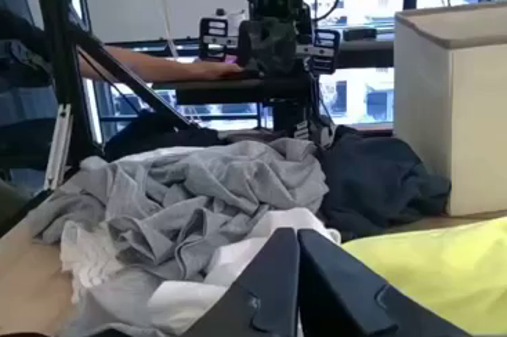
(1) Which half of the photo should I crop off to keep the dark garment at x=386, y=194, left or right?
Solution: left
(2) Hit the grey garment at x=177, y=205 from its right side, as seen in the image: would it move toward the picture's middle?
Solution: no
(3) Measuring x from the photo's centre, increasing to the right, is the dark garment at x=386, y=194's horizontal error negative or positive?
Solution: positive
